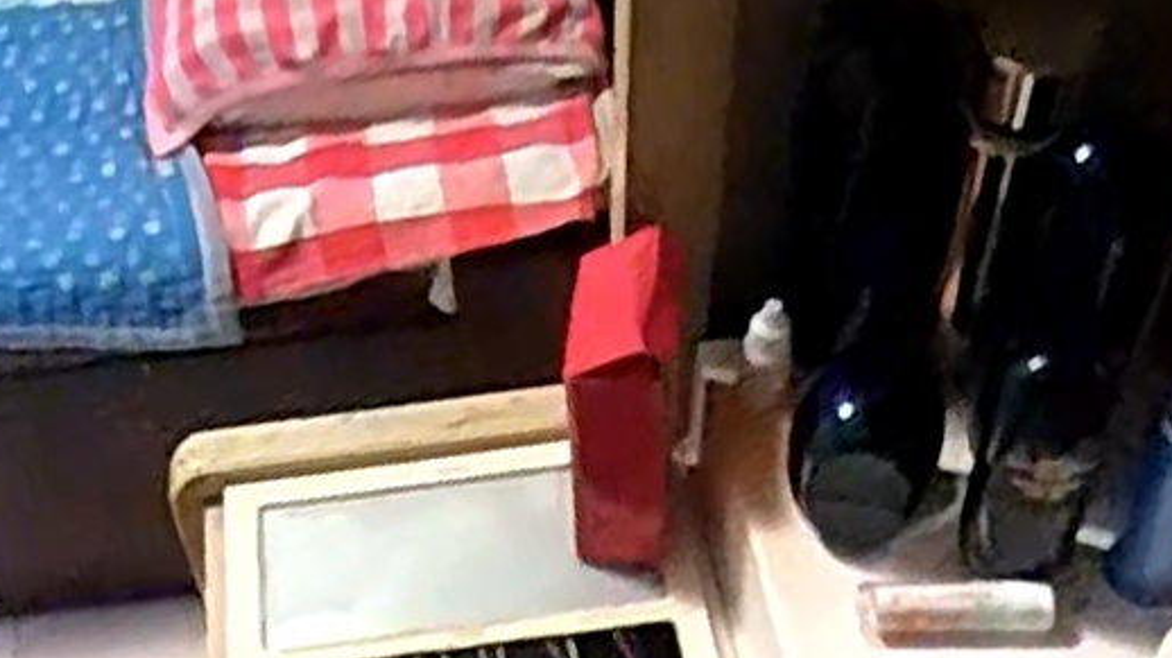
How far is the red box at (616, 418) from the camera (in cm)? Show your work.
Edge pixels: (622, 237), (622, 572)
True span ≈ 14.3 cm
Apparent span = 572 − 237 = 335 px
Focal length ≈ 1560 px
Distance = focal length × true span ÷ apparent span = 1560 × 14.3 ÷ 335 = 66.6 cm
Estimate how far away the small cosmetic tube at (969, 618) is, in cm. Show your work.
Edge pixels: (857, 615), (1057, 609)
True span ≈ 7.5 cm
Apparent span = √((1057 − 857)² + (615 − 609)²) = 200 px
Distance = focal length × true span ÷ apparent span = 1560 × 7.5 ÷ 200 = 58.5 cm
